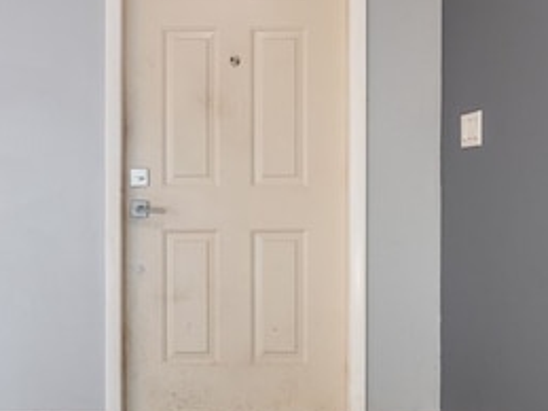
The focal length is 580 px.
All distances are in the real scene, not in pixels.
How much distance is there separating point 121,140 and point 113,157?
78 millimetres

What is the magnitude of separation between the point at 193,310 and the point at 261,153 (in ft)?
2.24

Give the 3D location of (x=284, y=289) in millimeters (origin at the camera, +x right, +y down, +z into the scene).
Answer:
(31, 331, 2369)

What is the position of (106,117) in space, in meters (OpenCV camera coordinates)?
(-0.65, -0.34, 2.18)

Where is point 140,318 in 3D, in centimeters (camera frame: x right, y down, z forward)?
(-54, 45, 232)

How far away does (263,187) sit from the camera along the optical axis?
2.33 metres

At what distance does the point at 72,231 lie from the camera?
2217 millimetres

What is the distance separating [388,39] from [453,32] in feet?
0.80

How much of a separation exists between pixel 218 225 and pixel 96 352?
0.69 m

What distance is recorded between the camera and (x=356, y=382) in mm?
2327

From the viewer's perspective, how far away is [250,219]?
92.0 inches

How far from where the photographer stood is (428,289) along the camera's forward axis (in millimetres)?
2336

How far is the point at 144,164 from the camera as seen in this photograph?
2279 mm

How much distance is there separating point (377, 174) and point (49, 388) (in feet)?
5.00

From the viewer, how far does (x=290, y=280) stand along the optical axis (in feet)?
7.77

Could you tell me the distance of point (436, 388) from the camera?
2.36 m

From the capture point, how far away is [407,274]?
2327mm

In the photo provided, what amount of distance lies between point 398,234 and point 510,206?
61 centimetres
